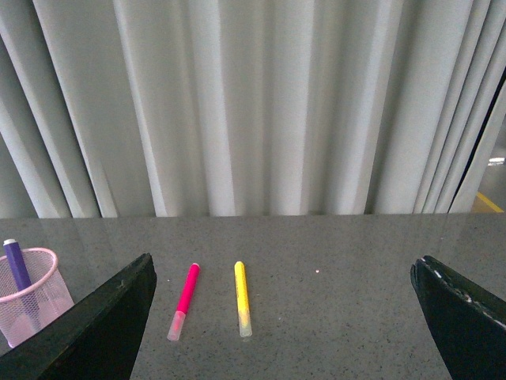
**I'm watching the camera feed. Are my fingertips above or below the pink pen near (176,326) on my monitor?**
In the picture, the fingertips are above the pink pen near (176,326).

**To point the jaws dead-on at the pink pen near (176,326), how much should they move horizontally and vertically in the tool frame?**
The gripper should go 11.0 centimeters left and 28.9 centimeters down.

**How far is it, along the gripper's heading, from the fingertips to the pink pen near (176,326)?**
19.4 centimeters ahead.

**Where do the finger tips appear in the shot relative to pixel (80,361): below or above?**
The finger tips appear above pixel (80,361) in the shot.

